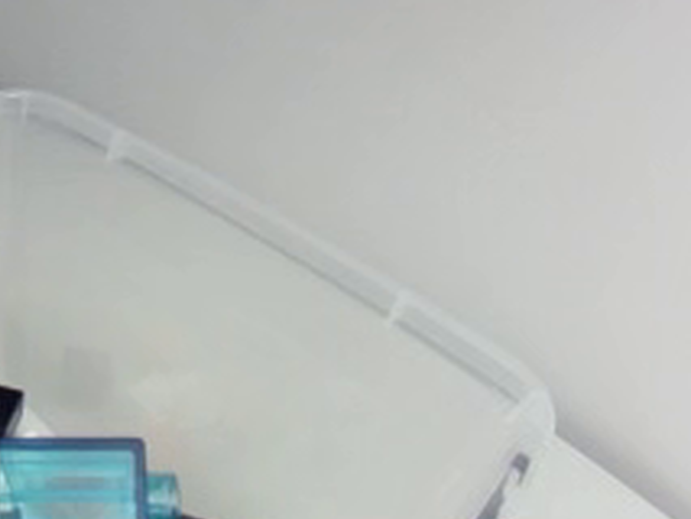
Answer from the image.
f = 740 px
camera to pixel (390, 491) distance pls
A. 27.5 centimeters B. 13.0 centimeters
A. 27.5 centimeters
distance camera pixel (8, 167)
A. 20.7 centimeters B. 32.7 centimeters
B. 32.7 centimeters
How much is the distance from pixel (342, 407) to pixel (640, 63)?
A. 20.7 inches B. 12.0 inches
B. 12.0 inches
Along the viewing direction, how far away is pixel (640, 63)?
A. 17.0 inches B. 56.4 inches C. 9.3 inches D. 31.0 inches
A. 17.0 inches
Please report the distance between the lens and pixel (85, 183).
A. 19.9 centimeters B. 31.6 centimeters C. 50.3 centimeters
B. 31.6 centimeters
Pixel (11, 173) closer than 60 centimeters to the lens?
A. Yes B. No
A. Yes
